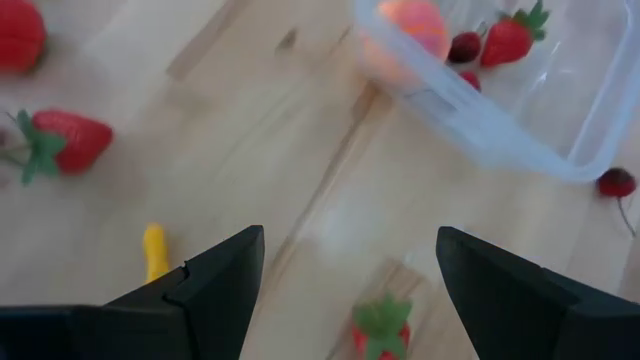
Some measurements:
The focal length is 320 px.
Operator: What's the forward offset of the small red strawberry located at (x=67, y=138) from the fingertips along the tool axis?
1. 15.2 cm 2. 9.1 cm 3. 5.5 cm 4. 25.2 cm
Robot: 3
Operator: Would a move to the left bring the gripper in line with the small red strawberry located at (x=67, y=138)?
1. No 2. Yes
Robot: 2
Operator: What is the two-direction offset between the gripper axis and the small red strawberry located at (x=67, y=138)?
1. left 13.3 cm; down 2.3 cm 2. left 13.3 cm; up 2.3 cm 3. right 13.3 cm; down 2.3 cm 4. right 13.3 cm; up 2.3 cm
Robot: 2
